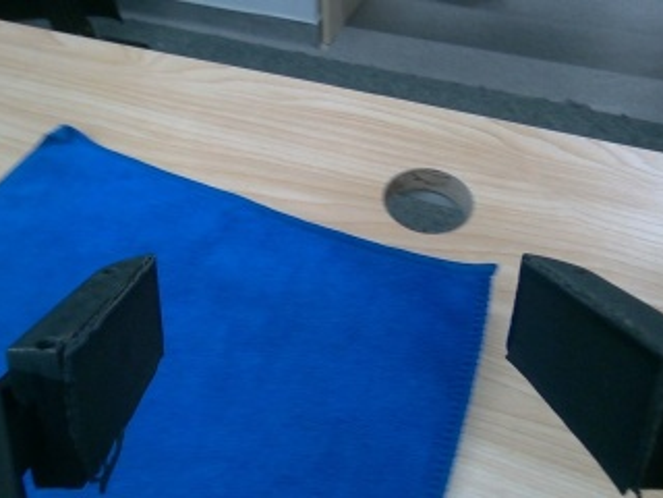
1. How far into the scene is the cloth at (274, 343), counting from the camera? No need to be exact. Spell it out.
Two hundred five millimetres.
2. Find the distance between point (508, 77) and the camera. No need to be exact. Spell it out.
One thousand three hundred seven millimetres.
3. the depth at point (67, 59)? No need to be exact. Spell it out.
Three hundred fifty-six millimetres.
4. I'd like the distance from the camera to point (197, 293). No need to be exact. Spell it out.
Two hundred twenty millimetres.
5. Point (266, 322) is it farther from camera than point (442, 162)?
No.
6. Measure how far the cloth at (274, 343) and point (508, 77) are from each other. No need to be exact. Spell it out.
One thousand three hundred twenty-nine millimetres.
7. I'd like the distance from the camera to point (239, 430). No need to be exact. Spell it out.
One hundred eighty-three millimetres.
